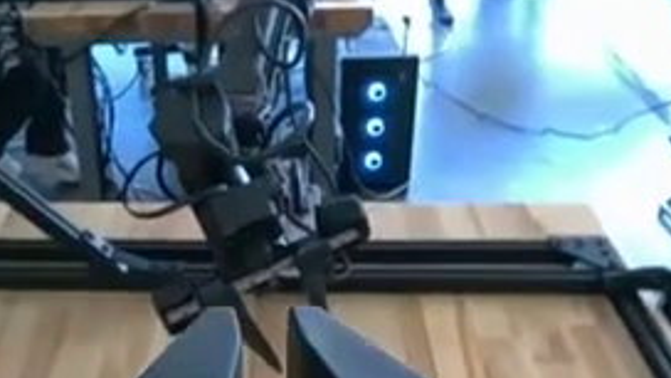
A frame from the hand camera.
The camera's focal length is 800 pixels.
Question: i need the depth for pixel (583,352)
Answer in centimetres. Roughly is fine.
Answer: 77 cm from the camera.

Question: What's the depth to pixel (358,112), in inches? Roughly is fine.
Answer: Maybe 102 in.

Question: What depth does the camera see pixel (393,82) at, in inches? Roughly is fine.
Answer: 102 in.

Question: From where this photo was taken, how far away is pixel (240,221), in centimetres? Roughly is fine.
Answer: Around 62 cm.

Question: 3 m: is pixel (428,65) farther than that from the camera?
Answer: yes

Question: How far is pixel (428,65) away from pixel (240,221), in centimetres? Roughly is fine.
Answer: 331 cm

